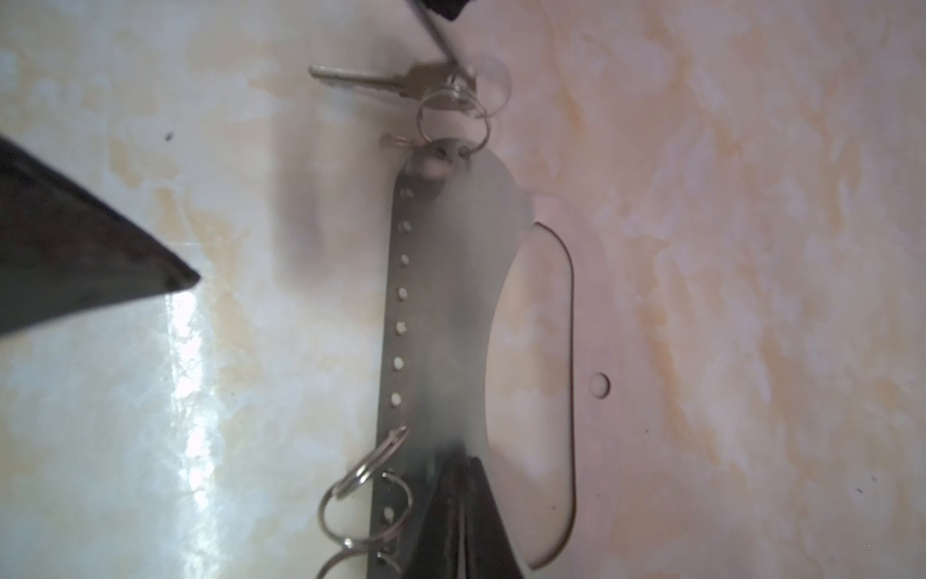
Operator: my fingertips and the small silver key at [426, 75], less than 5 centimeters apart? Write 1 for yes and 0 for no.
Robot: 0
